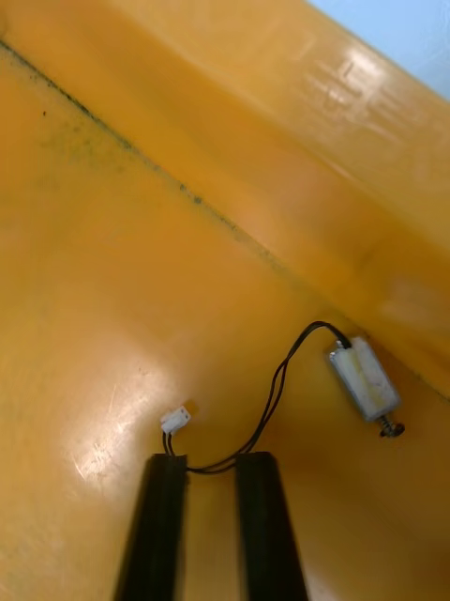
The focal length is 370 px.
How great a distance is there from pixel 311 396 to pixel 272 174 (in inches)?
2.82

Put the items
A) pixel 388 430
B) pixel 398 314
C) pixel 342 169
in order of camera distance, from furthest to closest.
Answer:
1. pixel 388 430
2. pixel 398 314
3. pixel 342 169

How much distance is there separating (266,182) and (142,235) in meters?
0.059

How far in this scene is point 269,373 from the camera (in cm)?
11.0

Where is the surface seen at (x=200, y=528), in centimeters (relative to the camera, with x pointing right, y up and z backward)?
(-0.5, -7.1, -11.0)

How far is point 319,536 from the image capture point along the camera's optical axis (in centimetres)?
10.6

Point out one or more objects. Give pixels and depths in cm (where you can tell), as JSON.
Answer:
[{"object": "black cable", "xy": [276, 394]}, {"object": "white connector", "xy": [174, 420], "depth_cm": 11.0}]

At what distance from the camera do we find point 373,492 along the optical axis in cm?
10.6

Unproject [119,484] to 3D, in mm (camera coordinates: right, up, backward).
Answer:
(-30, -59, -113)

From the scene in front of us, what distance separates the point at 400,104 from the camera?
0.045 metres

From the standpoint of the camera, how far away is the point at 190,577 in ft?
0.359

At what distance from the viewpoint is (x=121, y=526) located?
4.42 inches

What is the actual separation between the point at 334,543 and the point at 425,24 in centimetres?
15.8

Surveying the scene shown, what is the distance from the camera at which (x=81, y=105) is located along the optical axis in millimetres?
119

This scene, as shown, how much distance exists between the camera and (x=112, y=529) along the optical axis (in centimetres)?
11.2

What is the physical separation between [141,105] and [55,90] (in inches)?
2.43

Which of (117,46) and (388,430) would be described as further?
(388,430)

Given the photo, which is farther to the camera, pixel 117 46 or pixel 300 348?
pixel 300 348
